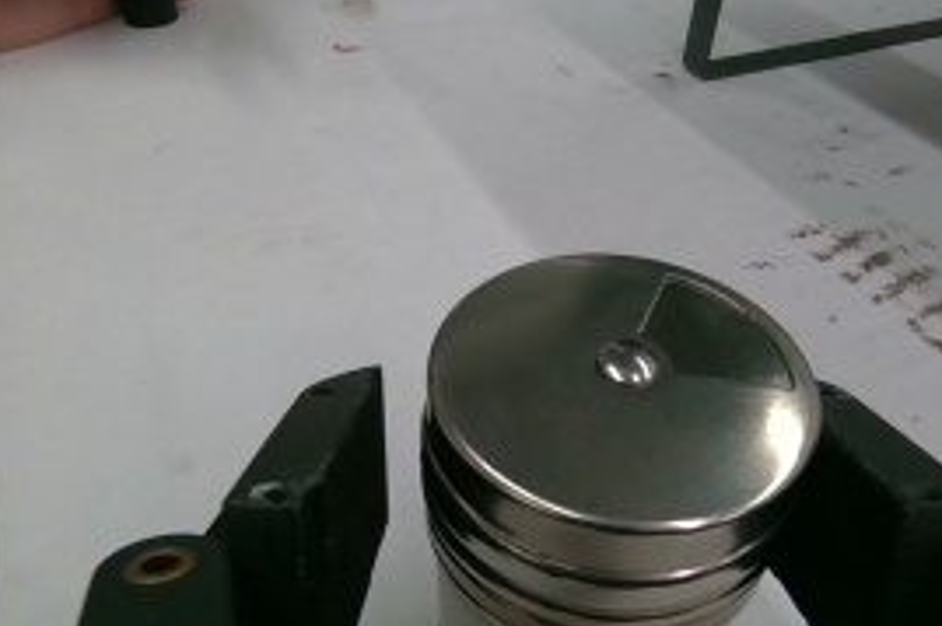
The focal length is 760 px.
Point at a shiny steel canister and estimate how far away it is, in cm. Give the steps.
Pixel: (618, 435)
Endpoints: (428, 528), (775, 528)
Size in pixels = 775 - 428 = 347 px
Actual size ~ 3.4 cm
Distance from the camera = focal length * actual size / size in pixels = 760 * 3.4 / 347 = 7.4 cm
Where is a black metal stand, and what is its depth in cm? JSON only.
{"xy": [712, 68], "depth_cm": 31.3}
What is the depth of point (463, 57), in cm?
32.5
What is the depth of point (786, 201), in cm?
25.0
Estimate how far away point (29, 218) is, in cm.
23.4
